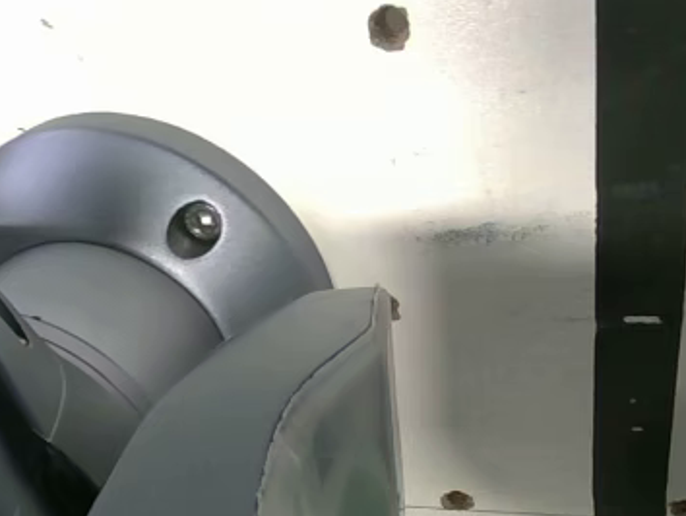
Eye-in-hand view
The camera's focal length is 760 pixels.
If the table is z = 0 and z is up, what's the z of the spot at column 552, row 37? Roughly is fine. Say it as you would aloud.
zero inches
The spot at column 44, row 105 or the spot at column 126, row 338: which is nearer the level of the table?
the spot at column 44, row 105
